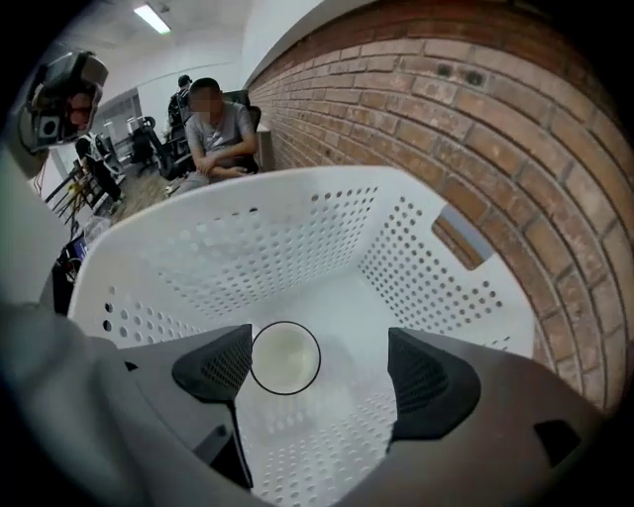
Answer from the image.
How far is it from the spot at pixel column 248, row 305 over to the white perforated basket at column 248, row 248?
5.2in
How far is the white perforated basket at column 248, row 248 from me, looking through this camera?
6.1in
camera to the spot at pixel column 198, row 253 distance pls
4.9in
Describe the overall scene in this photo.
A gripper with two dark-tipped jaws is held over a white plastic basket full of small holes, with a round, pale item with a dark rim inside it. A brick wall runs along the right side. In the background, a person in a grey shirt sits in a room with a ceiling light and various equipment.
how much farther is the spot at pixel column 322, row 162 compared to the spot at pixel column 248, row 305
16.8in
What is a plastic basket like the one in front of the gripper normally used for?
It is normally used for holding and carrying things such as laundry or household items.
